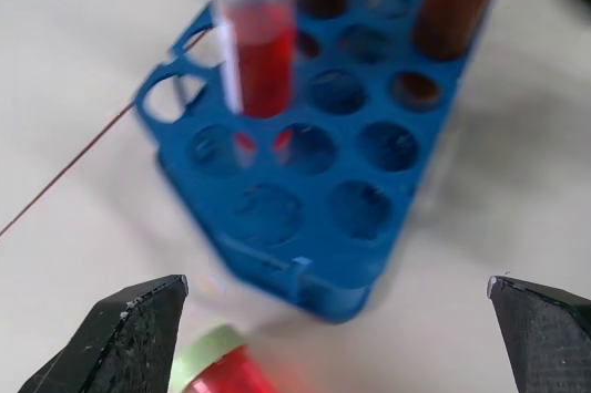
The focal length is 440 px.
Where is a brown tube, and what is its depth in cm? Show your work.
Position in the image: (450, 13)
Endpoints: (420, 10), (474, 29)
Size in pixels = √((474 − 420)² + (29 − 10)²) = 57 px
Actual size ≈ 2.6 cm
Depth = focal length × actual size / size in pixels = 440 × 2.6 / 57 = 20.1 cm
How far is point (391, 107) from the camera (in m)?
0.197
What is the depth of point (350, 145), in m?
0.188
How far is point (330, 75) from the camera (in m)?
0.206
